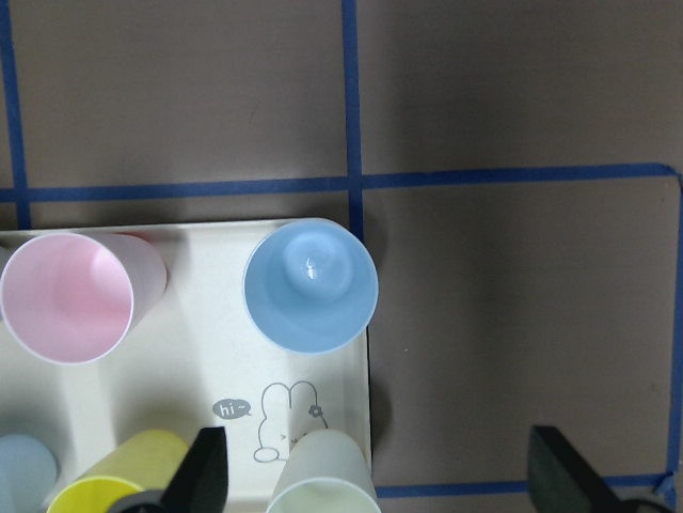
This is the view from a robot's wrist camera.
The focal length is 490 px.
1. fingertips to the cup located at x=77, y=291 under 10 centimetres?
nope
